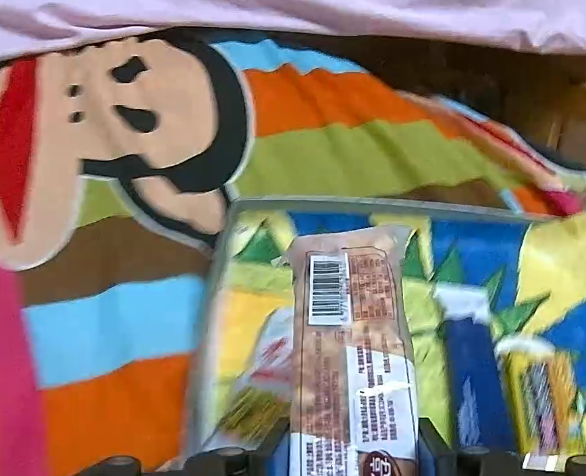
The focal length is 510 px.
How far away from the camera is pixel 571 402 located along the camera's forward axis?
302mm

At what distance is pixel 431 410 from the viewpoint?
31.6 centimetres

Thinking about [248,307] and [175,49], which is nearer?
[248,307]

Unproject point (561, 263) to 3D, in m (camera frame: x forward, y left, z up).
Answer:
(0.426, -0.252, -0.018)

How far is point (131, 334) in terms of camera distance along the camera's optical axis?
1.103 ft

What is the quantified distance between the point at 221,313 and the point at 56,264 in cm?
13.7

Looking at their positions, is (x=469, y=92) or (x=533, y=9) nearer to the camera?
(x=533, y=9)

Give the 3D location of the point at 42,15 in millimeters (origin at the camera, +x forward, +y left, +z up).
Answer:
(476, 287, 258)

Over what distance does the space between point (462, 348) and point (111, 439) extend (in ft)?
0.834

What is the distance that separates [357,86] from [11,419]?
453mm

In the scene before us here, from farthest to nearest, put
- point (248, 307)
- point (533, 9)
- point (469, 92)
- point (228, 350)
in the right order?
point (469, 92) → point (533, 9) → point (248, 307) → point (228, 350)

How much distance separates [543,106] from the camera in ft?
2.220

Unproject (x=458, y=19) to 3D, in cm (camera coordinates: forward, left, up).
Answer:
(53.9, -18.7, 26.9)

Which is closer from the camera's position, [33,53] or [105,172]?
[105,172]

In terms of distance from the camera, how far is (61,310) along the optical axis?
1.117 feet

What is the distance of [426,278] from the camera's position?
417 millimetres

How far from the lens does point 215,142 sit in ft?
1.531

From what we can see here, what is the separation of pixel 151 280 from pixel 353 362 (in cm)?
25.2

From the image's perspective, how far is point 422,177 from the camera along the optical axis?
1.557 feet

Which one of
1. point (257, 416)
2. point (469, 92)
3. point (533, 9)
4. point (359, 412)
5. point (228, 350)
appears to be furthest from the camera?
point (469, 92)

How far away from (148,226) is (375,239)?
0.856ft

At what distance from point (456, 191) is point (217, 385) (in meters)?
0.294

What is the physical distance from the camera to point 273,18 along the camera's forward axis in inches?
20.96
